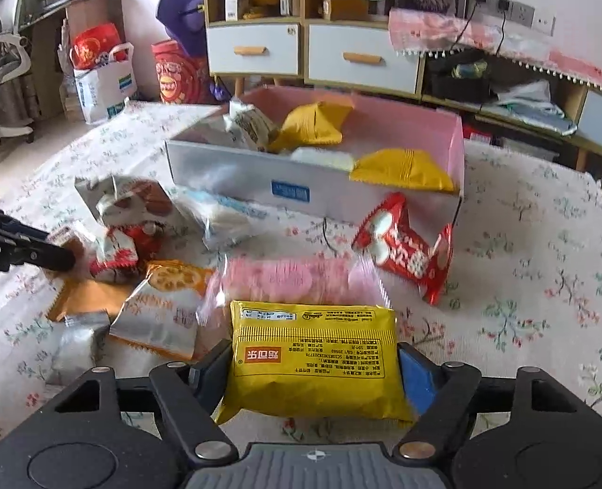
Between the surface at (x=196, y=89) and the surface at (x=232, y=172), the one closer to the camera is the surface at (x=232, y=172).
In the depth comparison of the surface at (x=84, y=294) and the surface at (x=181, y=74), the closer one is the surface at (x=84, y=294).
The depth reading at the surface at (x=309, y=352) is 12.2 cm.
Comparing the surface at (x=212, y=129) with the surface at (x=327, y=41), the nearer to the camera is the surface at (x=212, y=129).
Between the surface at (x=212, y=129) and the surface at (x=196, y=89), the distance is 124.9 cm.
